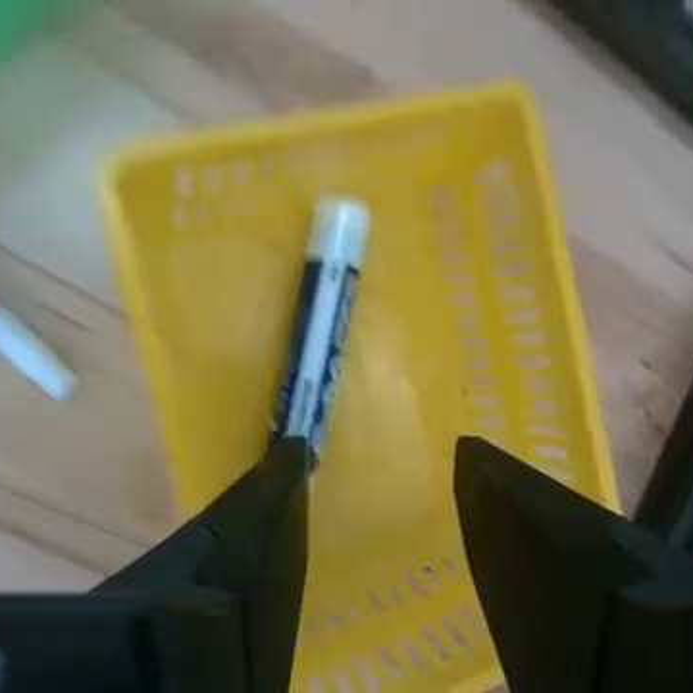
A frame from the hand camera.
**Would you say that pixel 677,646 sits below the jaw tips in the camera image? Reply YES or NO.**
YES

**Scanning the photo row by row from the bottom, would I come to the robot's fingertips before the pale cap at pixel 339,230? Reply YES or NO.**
YES

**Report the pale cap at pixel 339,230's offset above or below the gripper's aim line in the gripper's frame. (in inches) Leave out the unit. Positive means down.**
-0.9

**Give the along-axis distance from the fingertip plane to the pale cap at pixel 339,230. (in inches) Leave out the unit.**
3.6

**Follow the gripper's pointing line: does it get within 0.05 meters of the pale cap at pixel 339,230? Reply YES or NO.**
YES

